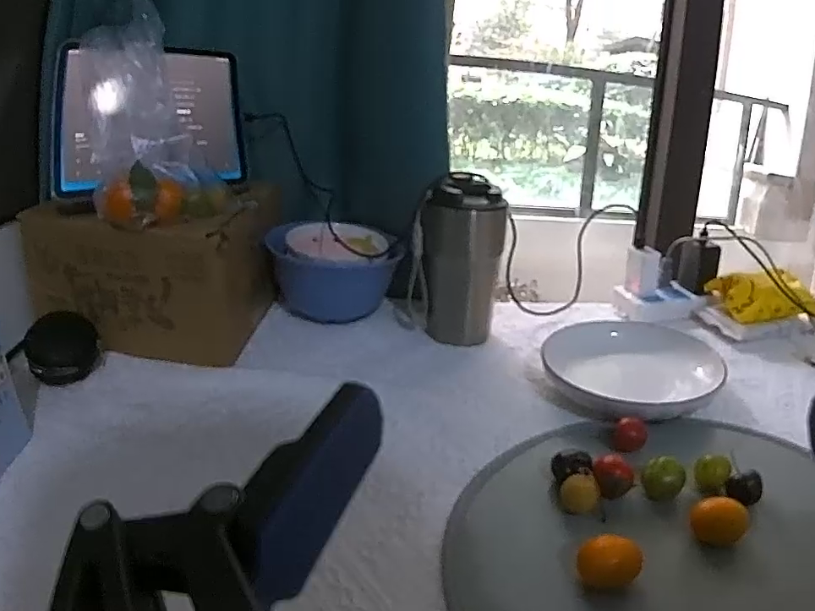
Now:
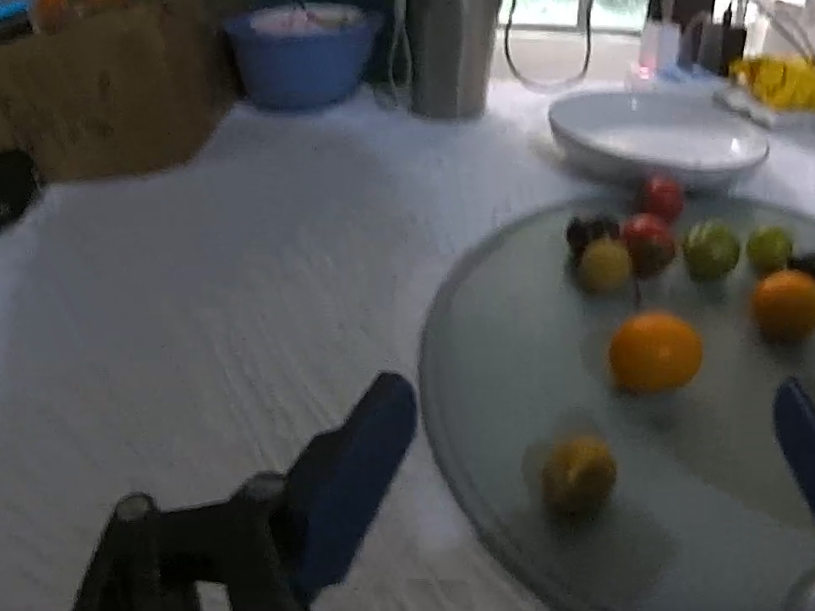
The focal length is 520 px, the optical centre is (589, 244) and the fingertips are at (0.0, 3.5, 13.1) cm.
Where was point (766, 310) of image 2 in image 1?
[700, 526]
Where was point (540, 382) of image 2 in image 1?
[527, 577]
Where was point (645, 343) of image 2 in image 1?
[599, 555]
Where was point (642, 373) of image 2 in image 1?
[597, 575]
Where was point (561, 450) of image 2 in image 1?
out of view
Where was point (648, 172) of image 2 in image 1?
[619, 410]
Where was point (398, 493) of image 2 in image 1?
out of view
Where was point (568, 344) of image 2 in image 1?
[549, 551]
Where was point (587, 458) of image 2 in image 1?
out of view
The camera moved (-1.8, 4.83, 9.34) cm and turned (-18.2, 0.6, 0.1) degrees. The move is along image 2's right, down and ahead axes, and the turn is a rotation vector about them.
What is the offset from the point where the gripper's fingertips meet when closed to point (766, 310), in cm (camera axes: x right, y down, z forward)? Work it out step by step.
In image 1: (700, 526)
Lens distortion: too large to triangulate
Estimated depth ≈ 23.6 cm
Right of the camera ≈ 8.4 cm
Down from the camera ≈ 3.1 cm
Offset = (right, down, depth) − fingertips = (8.4, 3.1, 23.6) − (0.0, 3.5, 13.1) = (8.4, -0.4, 10.5) cm
Would closing now pinch that exact spot? no
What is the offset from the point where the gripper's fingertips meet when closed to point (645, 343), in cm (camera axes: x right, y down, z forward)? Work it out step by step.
In image 1: (599, 555)
Lens distortion: noticeable, but triangulation still works here
Without the rotation = (599, 555) rotated by (18.2, -0.6, -0.1) degrees = (593, 361)
Shift in x = 593 − 645 = -52 px
Pixels from centre = 593 − 589 = 4 px
Depth = (focal length × move right − pixels from centre × move ahead) ÷ shift = (520 × (-1.8) − 4 × 9.34) ÷ (-52) = (-936 − 37.36) ÷ (-52) = -973.36 ÷ (-52) = 18.7 cm
Right of the camera = (x − centre x) × depth ÷ focal length = (645 − 589) × 18.7 ÷ 520 = 2.0 cm
Down from the camera = (y − centre y) × depth ÷ focal length = (343 − 244) × 18.7 ÷ 520 = 3.6 cm
Offset = (right, down, depth) − fingertips = (2.0, 3.6, 18.7) − (0.0, 3.5, 13.1) = (2.0, 0.1, 5.6) cm
Would closing now pinch that exact spot? no
